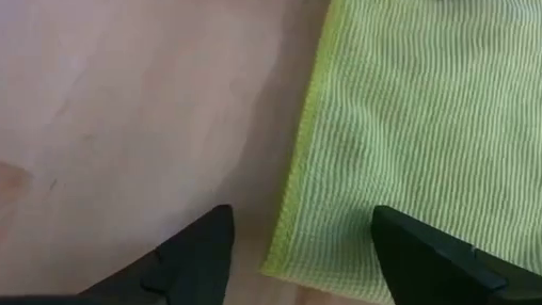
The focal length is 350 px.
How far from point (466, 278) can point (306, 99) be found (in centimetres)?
7.2

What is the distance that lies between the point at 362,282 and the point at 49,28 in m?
0.125

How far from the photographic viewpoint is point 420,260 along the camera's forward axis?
0.257 ft

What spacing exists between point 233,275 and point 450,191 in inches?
3.07

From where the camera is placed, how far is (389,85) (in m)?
0.123

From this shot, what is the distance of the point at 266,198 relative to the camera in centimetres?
10.8

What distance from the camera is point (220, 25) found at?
0.118 metres

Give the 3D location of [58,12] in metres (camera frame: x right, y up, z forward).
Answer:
(-0.067, 0.044, 0.110)

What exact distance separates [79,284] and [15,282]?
16mm

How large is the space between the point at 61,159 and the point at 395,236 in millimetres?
97

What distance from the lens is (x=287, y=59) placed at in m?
0.119

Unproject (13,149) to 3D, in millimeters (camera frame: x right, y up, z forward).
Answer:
(-74, 1, 100)

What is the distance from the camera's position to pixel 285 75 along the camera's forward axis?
11.8 centimetres

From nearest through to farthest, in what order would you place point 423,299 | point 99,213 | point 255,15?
point 423,299 < point 99,213 < point 255,15

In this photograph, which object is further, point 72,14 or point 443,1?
point 443,1

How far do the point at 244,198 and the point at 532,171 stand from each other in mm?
106

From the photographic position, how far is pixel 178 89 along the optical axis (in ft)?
0.364

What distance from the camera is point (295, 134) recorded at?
114mm

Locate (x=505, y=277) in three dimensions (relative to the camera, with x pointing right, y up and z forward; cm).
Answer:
(4.3, -2.3, 6.2)

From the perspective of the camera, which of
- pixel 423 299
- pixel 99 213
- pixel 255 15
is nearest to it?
pixel 423 299

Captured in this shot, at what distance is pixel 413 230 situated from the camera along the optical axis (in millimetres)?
85

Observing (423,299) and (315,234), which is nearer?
(423,299)

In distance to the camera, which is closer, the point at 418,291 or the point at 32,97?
the point at 418,291
